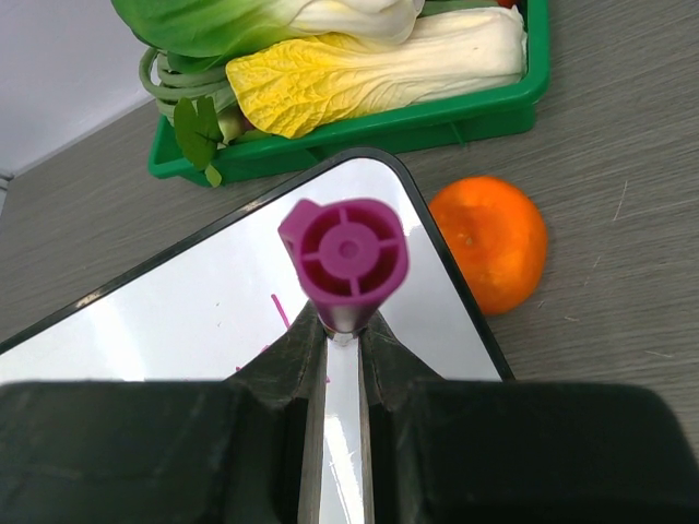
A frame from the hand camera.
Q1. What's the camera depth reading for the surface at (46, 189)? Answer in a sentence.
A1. The distance from the camera to the surface at (46, 189) is 66.5 cm.

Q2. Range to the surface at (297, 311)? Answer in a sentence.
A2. Measured from the camera, the surface at (297, 311) is 20.7 cm away.

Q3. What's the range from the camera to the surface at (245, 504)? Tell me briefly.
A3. The scene depth at the surface at (245, 504) is 4.4 cm.

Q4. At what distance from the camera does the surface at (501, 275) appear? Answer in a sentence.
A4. Along the camera's viewing axis, the surface at (501, 275) is 23.8 cm out.

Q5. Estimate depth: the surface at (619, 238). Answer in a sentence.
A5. From the viewpoint of this photo, the surface at (619, 238) is 26.0 cm away.

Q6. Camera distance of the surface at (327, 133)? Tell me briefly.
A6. The surface at (327, 133) is at a depth of 31.6 cm.

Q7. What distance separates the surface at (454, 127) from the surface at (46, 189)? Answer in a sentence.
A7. The actual distance between the surface at (454, 127) and the surface at (46, 189) is close to 66.2 cm.

